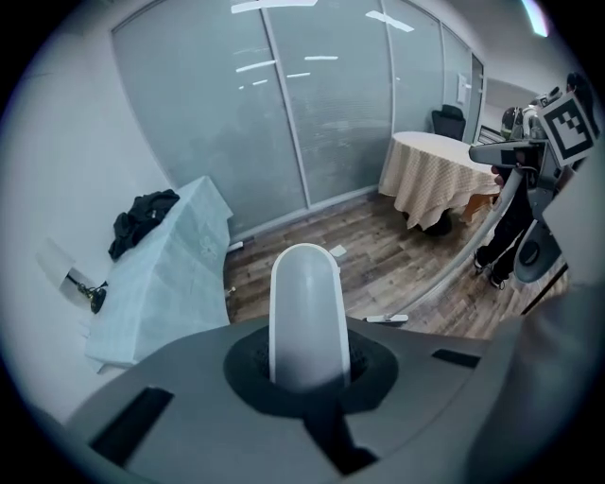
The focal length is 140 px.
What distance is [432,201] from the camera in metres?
0.729

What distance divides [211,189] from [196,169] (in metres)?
0.208

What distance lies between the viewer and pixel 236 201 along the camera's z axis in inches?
48.54

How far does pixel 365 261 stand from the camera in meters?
1.058

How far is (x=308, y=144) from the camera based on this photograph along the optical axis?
107.9 cm

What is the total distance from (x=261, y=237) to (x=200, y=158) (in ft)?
3.008

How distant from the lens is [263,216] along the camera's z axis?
144.8 centimetres

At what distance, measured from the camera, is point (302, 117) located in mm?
911

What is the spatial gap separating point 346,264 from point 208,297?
3.052 feet

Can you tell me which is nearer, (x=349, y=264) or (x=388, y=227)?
(x=349, y=264)

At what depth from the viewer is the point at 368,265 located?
1.031 m

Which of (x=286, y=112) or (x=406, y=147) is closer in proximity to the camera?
(x=406, y=147)

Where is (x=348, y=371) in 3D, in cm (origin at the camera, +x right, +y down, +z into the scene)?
(2.4, 6.9, 5.8)

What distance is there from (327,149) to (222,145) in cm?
88.2

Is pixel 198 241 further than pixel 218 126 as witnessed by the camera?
No

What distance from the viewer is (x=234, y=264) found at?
4.229 feet

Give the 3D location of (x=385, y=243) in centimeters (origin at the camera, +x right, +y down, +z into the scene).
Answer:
(70.0, 2.3, 112.7)

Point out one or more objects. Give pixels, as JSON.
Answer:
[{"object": "broom", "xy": [389, 319]}]
